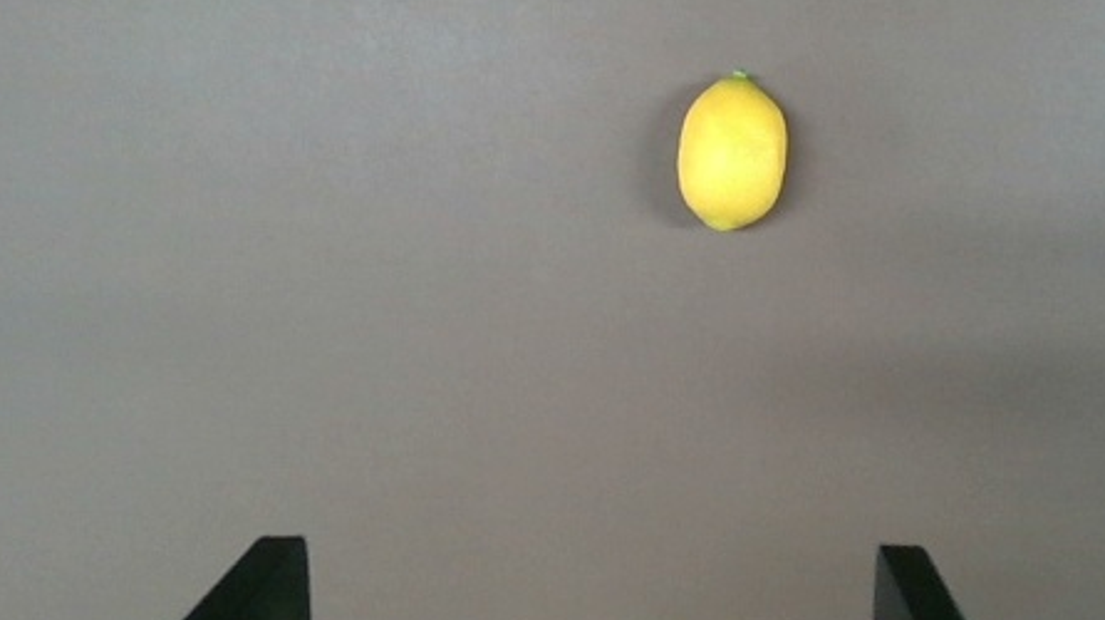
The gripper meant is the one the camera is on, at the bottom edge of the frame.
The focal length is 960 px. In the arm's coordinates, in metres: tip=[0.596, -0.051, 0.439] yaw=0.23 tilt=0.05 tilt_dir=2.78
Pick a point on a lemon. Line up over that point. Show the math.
Lemon: at (732, 137)
Where the gripper would land: (666, 283)
Error right in the image ≈ 0.039 m
Error up in the image ≈ 0.089 m
Image right, in the arm's axes = (cos(yaw), sin(yaw)) = (cos(0.23), sin(0.23)) = (0.974, 0.228)
Image up, in the arm's axes = (-sin(yaw), cos(yaw)) = (-0.228, 0.974)
Move = error right × image right + error up × image up = 0.039 × (0.974, 0.228) + 0.089 × (-0.228, 0.974) = (0.018, 0.096) m
Target = tip + move = (0.596, -0.051) + (0.018, 0.096) = (0.614, 0.045) m
Length of the move = √(0.018² + 0.096²) = 0.098 m
Lined up before the move (within 0.02 m)? 0.098 ≥ 0.02, so no
